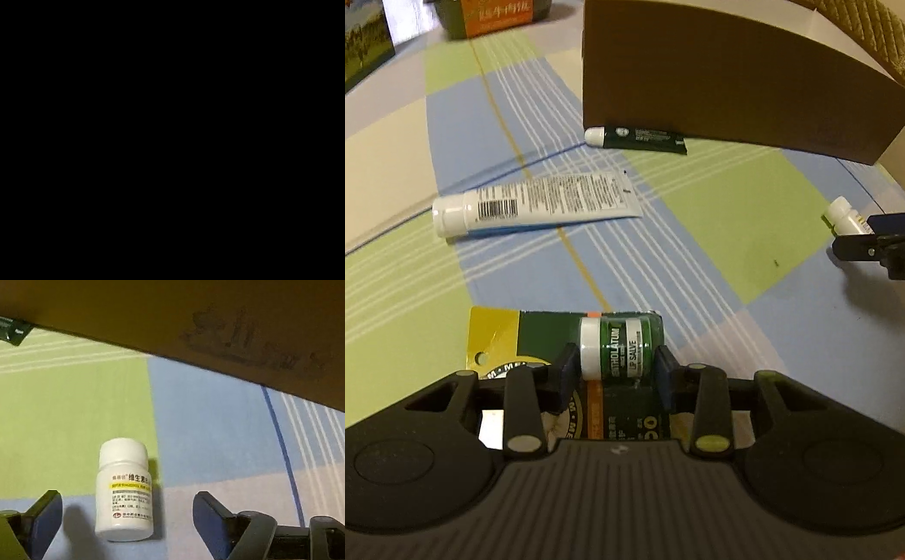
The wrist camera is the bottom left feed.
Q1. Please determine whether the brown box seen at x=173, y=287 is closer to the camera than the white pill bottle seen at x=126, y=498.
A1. No.

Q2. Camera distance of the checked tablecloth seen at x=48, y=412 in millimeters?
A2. I'd estimate 201 mm.

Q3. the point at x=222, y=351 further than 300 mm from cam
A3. No.

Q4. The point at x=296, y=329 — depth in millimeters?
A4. Approximately 169 mm.

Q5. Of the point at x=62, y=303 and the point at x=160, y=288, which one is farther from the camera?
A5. Probably the point at x=62, y=303.

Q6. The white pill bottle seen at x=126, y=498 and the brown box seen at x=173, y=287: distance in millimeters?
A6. Somewhere around 113 mm.

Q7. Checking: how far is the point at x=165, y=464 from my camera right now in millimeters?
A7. The point at x=165, y=464 sits about 185 mm away.

